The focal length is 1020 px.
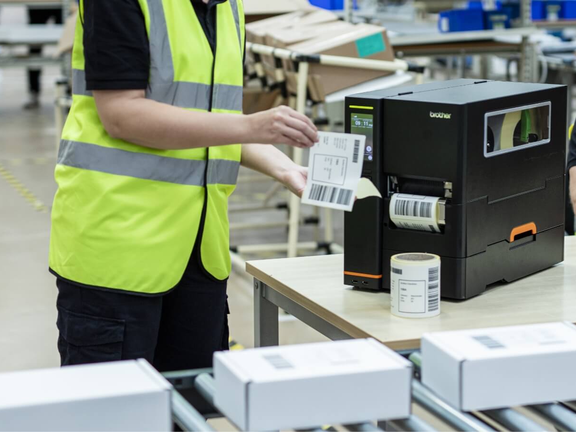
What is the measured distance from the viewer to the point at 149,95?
1.73 metres

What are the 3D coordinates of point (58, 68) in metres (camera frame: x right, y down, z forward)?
(-2.95, -1.90, 13.10)

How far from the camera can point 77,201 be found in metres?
1.78

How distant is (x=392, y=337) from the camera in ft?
5.44

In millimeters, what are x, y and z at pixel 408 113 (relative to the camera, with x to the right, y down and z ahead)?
(210, -178, 1795)

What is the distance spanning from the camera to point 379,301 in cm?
187

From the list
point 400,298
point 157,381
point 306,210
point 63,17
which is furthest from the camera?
point 63,17

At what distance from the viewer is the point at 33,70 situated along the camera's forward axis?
10583mm

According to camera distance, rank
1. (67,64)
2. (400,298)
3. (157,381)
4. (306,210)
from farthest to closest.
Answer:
(67,64) → (306,210) → (400,298) → (157,381)

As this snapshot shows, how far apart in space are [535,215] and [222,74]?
0.68 meters

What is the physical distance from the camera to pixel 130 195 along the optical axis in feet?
5.79

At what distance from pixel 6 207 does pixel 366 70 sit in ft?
8.93

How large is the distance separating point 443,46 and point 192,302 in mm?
4699

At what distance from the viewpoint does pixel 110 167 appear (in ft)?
5.74

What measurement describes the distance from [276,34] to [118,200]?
104 inches

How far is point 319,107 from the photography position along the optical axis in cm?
558

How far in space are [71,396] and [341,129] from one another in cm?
350

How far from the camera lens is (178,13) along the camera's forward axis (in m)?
1.73

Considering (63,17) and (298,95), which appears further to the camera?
(63,17)

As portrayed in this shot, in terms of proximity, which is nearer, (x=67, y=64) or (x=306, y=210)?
(x=306, y=210)

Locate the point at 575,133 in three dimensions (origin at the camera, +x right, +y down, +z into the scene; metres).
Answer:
(0.78, -0.22, 2.82)

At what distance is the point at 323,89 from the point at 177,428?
2.58 metres

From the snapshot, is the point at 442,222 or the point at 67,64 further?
the point at 67,64
